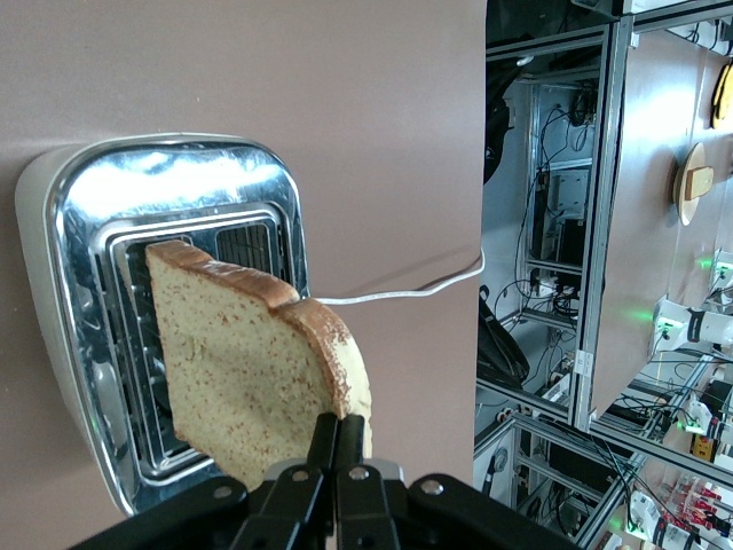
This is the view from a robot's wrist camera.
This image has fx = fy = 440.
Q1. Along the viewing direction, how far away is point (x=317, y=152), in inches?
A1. 21.0 in

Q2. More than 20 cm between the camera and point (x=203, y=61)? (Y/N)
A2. Y

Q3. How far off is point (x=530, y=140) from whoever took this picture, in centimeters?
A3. 230.8 cm

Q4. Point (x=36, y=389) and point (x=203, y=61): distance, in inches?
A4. 13.1 in

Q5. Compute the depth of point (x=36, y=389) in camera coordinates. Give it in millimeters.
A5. 376 mm

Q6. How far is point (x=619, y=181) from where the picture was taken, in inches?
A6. 50.3 in

